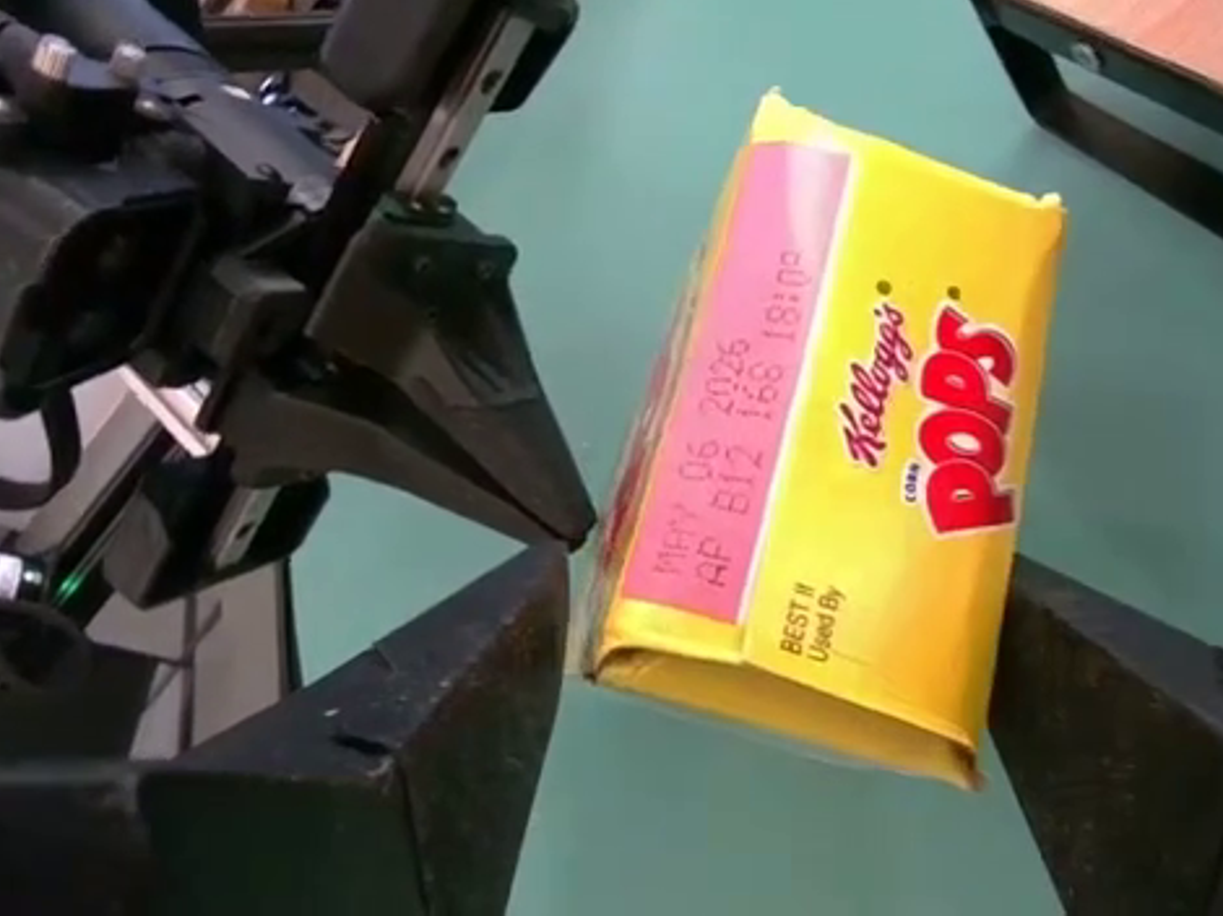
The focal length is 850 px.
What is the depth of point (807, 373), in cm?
8.9
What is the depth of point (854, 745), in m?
0.087
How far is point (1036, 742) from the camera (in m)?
0.084
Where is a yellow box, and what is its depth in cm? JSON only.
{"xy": [797, 592], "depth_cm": 8.3}
